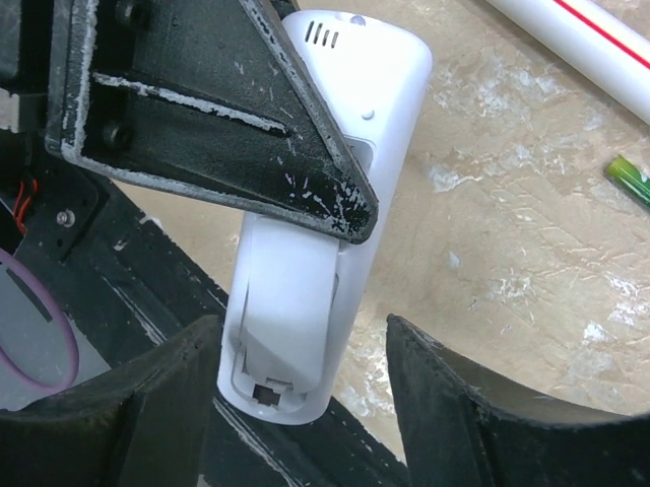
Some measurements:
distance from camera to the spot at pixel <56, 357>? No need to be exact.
13 in
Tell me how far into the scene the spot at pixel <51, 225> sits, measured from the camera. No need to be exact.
13 in
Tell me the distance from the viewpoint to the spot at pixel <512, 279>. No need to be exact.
9 in
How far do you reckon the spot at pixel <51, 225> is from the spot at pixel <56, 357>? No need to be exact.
4 in
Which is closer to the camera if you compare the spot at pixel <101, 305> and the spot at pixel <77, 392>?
the spot at pixel <77, 392>
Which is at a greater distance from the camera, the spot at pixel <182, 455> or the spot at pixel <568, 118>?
the spot at pixel <568, 118>
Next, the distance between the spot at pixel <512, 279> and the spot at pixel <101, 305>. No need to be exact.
11 in
